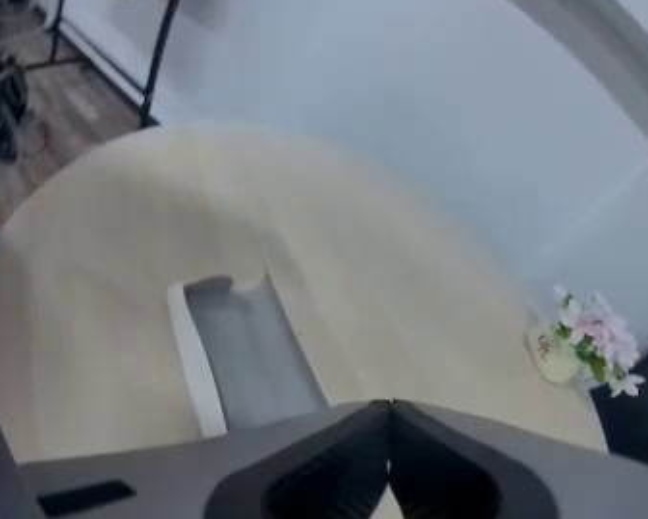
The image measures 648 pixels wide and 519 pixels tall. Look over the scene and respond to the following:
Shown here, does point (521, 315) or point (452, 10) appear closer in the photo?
point (521, 315)

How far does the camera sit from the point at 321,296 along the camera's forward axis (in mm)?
336

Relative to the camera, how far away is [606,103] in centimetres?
54.4

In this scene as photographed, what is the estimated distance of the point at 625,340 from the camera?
0.979 feet

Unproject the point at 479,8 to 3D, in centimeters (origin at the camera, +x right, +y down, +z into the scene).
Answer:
(42.0, -75.6, 62.0)

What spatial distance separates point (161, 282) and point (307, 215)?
222 millimetres

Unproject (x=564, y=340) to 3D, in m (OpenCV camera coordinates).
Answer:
(0.377, 0.134, 0.358)

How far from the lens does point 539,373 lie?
0.422m

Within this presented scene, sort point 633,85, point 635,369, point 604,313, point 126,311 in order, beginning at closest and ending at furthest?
point 126,311
point 604,313
point 633,85
point 635,369

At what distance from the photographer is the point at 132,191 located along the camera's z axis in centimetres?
30.4

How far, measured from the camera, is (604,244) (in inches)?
25.83

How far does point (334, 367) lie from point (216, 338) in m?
0.114

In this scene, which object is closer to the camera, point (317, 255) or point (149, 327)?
point (149, 327)

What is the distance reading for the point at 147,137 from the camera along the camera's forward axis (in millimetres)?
368

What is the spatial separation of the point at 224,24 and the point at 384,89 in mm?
778

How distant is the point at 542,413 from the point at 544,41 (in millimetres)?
967

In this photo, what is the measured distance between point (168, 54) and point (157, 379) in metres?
1.652

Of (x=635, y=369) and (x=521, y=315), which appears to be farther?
(x=635, y=369)

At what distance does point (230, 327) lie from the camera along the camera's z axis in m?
0.264

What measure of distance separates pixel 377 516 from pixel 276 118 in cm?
123.5

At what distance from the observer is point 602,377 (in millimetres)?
326

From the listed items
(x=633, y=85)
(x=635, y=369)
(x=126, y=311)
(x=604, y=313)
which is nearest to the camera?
(x=126, y=311)

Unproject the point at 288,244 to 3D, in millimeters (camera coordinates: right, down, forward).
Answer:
(-45, -19, 367)
